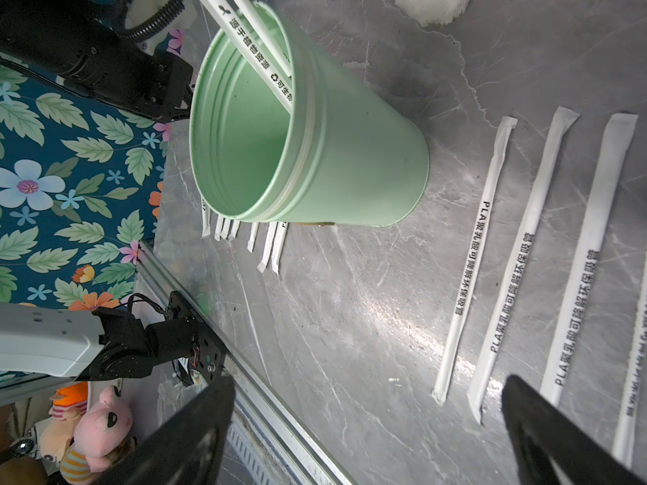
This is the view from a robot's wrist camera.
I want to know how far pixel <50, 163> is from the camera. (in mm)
591 mm.
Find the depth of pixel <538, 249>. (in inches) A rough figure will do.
7 in.
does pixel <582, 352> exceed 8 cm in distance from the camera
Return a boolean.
True
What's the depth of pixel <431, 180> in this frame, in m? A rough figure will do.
0.23 m.
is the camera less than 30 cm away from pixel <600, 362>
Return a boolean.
True
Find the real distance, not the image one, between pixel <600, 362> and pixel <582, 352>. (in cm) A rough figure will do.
1 cm.
